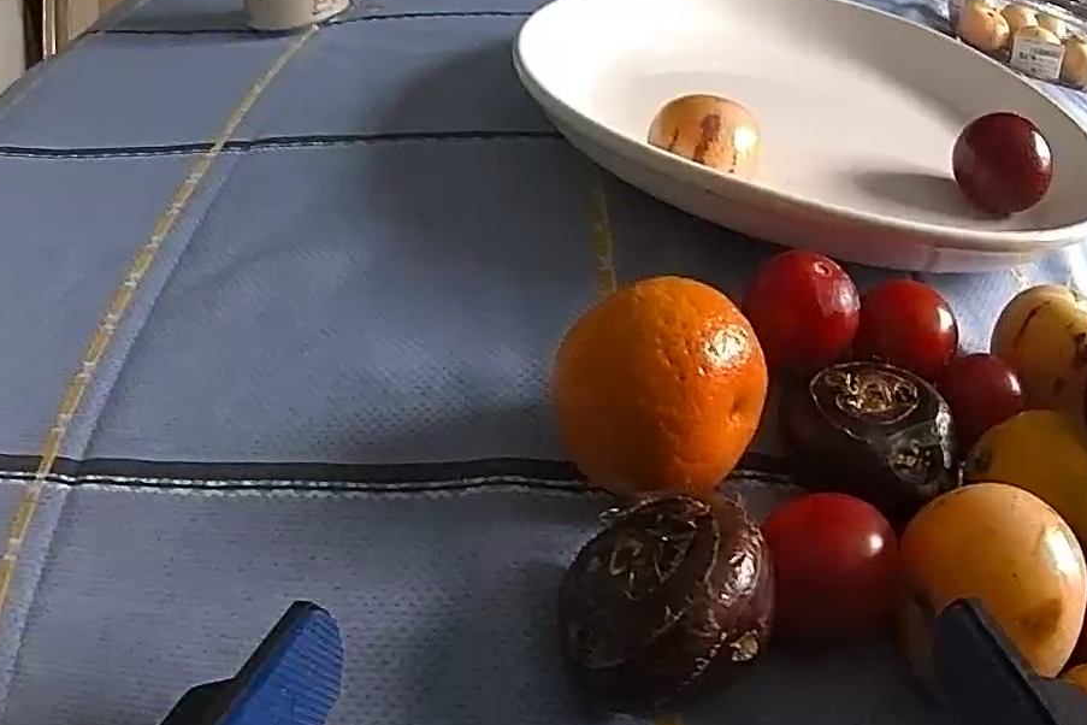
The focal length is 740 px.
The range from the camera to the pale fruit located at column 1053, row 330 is 178 mm.
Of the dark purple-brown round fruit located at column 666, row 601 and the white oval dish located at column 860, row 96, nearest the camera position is the dark purple-brown round fruit.
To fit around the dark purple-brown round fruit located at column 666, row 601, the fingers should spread 39 mm.
